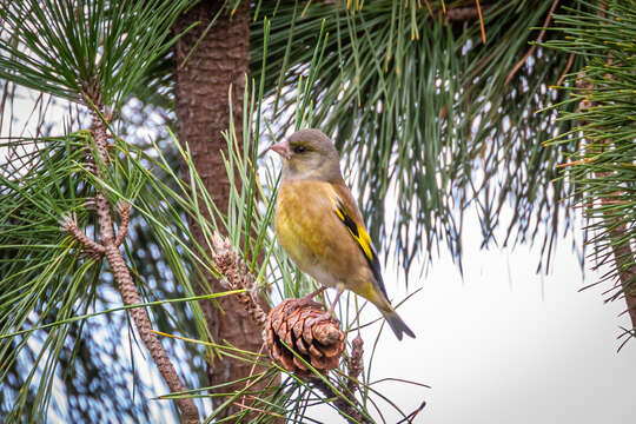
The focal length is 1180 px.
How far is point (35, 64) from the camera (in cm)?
66.8
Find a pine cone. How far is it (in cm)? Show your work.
Location: (303, 337)
Endpoints: (267, 316), (339, 357)
Apparent span = √((339 − 267)² + (357 − 316)²) = 83 px
Real span ≈ 4.0 cm
Depth = focal length × real span / apparent span = 1180 × 4.0 / 83 = 56.9 cm
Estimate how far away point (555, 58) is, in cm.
88.0
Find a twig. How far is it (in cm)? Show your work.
Location: (237, 276)
Endpoints: (214, 233), (263, 324)
Apparent span = √((263 − 214)² + (324 − 233)²) = 103 px
Real span ≈ 5.1 cm
Depth = focal length × real span / apparent span = 1180 × 5.1 / 103 = 58.4 cm
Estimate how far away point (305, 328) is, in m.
0.568
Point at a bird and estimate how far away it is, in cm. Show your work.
Location: (326, 225)
Endpoints: (286, 140), (399, 338)
Apparent span = √((399 − 286)² + (338 − 140)²) = 228 px
Real span ≈ 14.0 cm
Depth = focal length × real span / apparent span = 1180 × 14.0 / 228 = 72.5 cm
